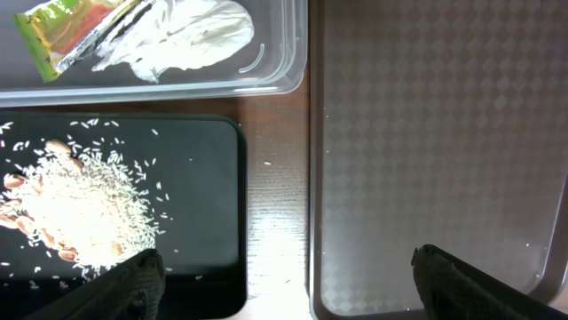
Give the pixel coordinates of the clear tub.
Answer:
(266, 76)

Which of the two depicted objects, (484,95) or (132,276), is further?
(484,95)

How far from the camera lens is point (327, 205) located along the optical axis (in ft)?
0.947

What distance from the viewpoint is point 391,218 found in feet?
0.985

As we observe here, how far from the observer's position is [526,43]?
0.891 feet

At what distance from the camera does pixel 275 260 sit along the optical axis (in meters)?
0.299

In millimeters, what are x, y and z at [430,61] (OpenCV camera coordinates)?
(134, -92, 266)

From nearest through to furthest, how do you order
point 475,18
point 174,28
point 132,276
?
point 132,276, point 174,28, point 475,18

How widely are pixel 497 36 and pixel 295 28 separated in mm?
192

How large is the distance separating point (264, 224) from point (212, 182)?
0.216 ft

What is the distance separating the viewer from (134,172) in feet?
0.848

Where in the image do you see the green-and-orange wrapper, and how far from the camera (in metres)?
(67, 36), 0.204 metres

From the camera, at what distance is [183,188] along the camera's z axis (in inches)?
10.55

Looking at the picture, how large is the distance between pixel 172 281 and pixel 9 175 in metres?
0.171

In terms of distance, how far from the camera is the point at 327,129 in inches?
10.63

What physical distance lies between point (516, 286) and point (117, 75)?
0.482m

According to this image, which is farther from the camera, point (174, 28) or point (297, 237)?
point (297, 237)

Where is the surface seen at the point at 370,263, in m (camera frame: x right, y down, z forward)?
(0.091, 0.111, 0.311)

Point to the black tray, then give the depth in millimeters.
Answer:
[204, 196], 272 millimeters

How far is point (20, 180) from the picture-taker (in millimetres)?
249
